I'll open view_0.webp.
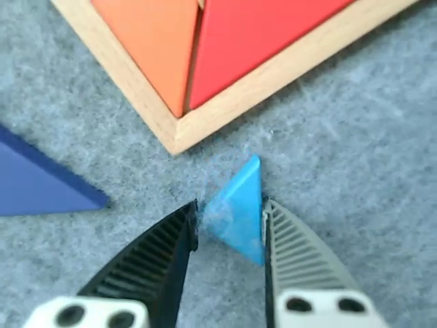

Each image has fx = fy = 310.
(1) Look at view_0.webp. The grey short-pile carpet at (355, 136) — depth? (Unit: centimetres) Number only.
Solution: 10.8
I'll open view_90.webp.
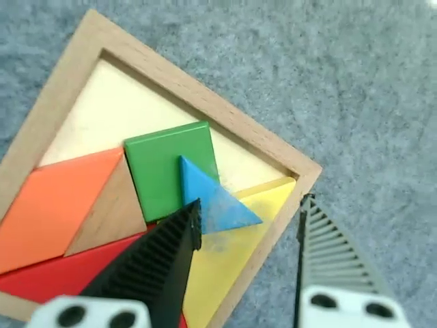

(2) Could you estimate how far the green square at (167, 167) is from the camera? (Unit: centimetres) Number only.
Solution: 12.7
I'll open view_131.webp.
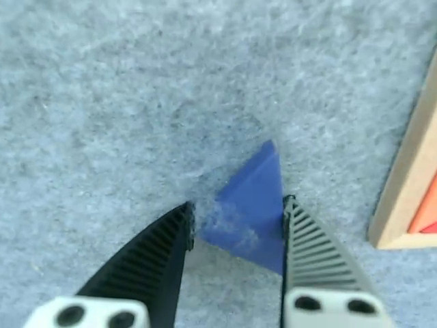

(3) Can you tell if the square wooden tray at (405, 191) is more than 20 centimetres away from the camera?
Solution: No
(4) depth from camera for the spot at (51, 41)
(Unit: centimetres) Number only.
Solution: 8.2
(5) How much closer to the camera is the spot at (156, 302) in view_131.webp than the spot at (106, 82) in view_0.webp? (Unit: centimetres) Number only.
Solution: 2.5
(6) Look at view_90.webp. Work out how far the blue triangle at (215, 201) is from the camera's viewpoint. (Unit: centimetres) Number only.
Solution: 12.5
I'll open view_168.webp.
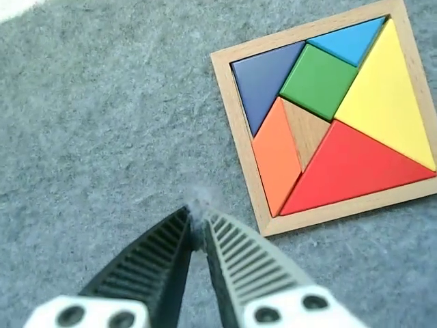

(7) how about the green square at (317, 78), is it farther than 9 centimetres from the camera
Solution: Yes
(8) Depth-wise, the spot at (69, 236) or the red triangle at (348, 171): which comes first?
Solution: red triangle at (348, 171)
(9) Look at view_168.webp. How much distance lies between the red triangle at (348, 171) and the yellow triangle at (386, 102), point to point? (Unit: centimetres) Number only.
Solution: 4.6
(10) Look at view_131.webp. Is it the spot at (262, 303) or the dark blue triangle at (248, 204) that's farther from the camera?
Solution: spot at (262, 303)
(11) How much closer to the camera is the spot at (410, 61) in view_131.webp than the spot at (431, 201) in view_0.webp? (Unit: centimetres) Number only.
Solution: 2.9
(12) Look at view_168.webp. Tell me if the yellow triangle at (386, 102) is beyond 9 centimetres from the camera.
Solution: Yes
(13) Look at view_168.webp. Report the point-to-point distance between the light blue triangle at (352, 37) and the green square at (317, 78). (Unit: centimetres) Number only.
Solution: 3.1
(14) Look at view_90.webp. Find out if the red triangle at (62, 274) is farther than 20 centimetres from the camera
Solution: No
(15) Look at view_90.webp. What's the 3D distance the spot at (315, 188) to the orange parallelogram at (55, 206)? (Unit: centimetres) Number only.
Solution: 12.1
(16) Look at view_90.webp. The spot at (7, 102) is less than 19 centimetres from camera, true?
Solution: Yes
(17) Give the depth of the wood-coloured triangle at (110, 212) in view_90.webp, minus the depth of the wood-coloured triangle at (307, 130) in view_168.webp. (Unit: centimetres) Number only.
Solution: -6.3
